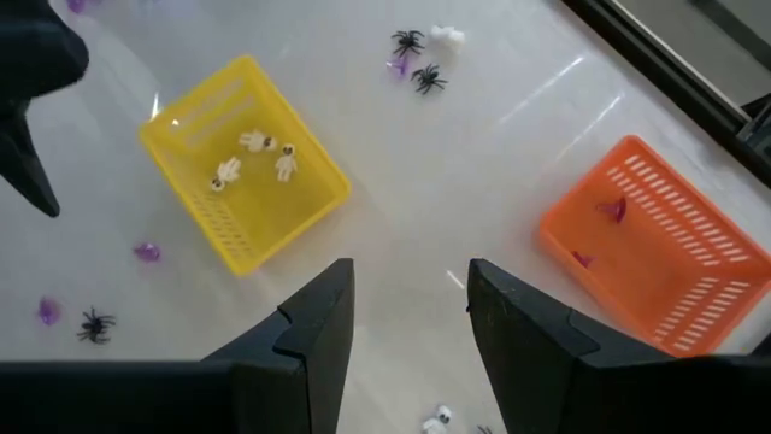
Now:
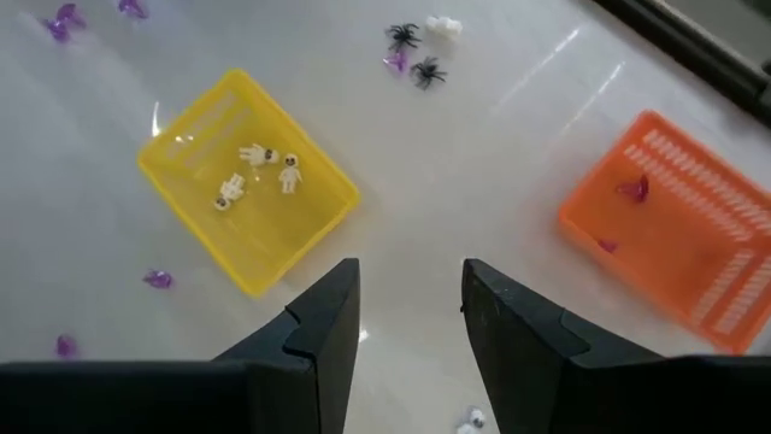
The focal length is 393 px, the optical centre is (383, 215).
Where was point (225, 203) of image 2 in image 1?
[221, 184]
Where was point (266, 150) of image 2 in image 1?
[266, 137]
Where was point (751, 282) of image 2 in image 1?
[712, 306]
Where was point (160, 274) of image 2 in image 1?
[149, 247]
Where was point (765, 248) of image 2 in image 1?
[730, 274]
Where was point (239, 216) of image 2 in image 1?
[232, 198]
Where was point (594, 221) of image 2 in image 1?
[573, 235]
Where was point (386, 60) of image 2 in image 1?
[389, 63]
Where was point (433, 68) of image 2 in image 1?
[434, 75]
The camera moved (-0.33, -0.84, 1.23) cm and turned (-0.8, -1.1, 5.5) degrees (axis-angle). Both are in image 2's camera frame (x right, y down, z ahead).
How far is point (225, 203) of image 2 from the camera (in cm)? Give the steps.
Same point in image 1: (221, 184)
Lens distortion: small
Without the rotation = (221, 184) rotated by (0.8, 1.1, -5.5) degrees = (227, 194)
Shift in y = 194 - 203 = -9 px, too small to triangulate
Estimated depth ≈ 34.5 cm
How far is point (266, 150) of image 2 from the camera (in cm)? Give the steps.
Same point in image 1: (266, 137)
Lens distortion: small
Without the rotation = (266, 137) rotated by (0.8, 1.1, -5.5) degrees = (267, 143)
Shift in y = 143 - 150 = -7 px, too small to triangulate
Estimated depth ≈ 34.7 cm
